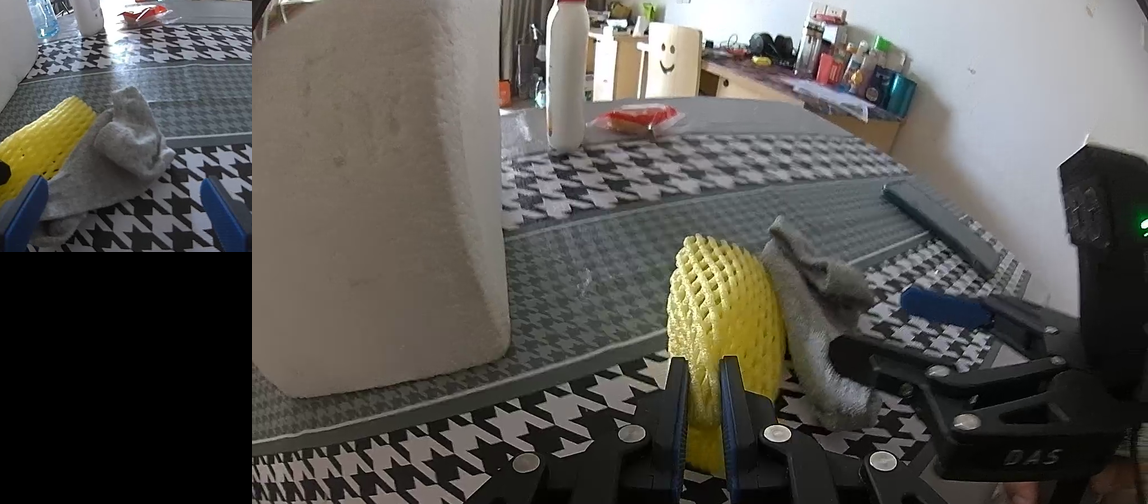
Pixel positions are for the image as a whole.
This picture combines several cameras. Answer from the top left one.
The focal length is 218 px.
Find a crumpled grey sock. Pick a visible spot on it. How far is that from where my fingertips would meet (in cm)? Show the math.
Where the fingertips would meet: at (125, 178), depth ≈ 12.9 cm
Crumpled grey sock: at (120, 147), depth ≈ 12.2 cm
Forward = object depth - fingertip depth = 12.2 - 12.9 = -0.7 cm
Right of the fingertips ≈ -0.3 cm
Down from the fingertips ≈ -2.1 cm
Straight-line distance = sqrt(forward^2 + right^2 + down^2) = sqrt((-0.7)^2 + (-0.3)^2 + (-2.1)^2) = 2.2 cm
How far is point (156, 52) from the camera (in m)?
0.265
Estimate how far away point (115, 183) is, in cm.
12.8
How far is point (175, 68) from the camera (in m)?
0.233
